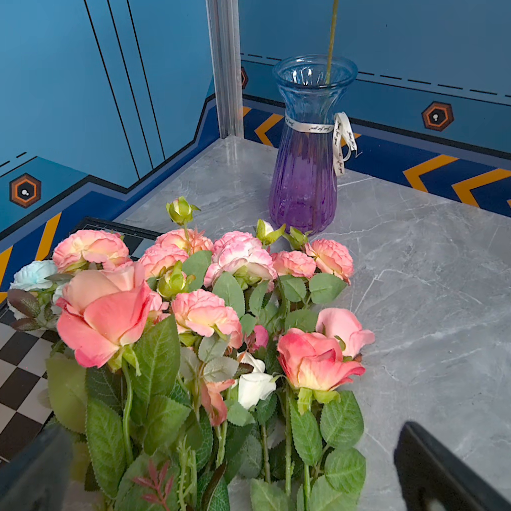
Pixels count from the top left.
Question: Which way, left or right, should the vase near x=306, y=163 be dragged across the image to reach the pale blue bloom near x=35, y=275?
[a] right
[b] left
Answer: [b]

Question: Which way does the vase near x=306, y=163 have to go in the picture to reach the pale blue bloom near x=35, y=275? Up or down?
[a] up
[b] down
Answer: [b]

